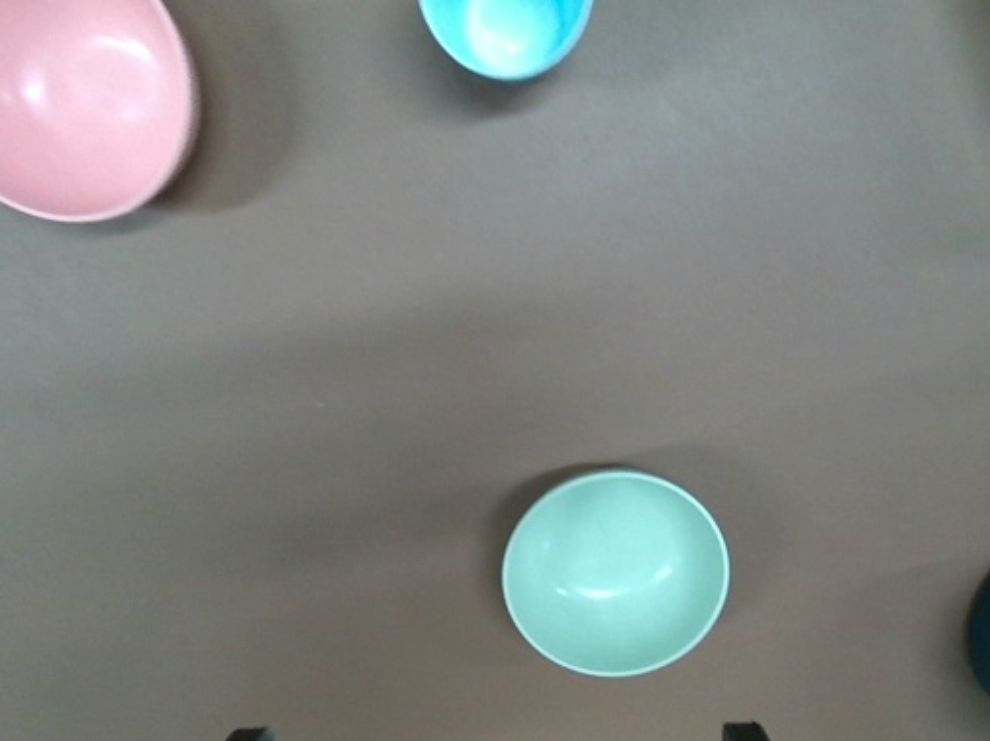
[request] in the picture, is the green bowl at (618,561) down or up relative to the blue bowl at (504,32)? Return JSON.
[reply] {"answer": "down"}
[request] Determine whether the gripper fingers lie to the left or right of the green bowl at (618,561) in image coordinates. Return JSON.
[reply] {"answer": "left"}
